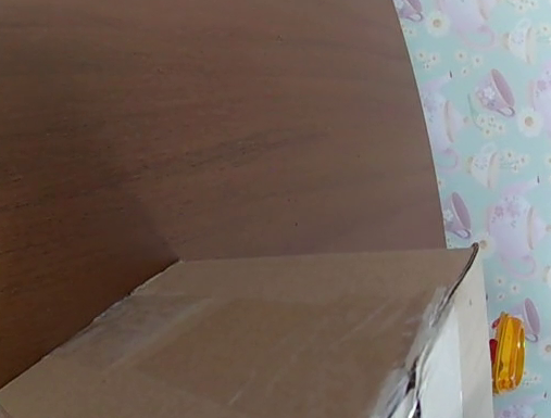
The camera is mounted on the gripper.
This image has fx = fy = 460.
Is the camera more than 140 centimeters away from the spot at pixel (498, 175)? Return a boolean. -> False
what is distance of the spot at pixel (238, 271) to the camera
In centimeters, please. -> 19.9 centimeters.
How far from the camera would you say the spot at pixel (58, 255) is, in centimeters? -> 19.5 centimeters.
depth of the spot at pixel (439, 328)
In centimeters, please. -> 11.1 centimeters.
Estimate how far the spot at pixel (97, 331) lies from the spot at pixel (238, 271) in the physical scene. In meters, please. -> 0.070 meters.
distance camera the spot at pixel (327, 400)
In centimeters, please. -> 9.9 centimeters.
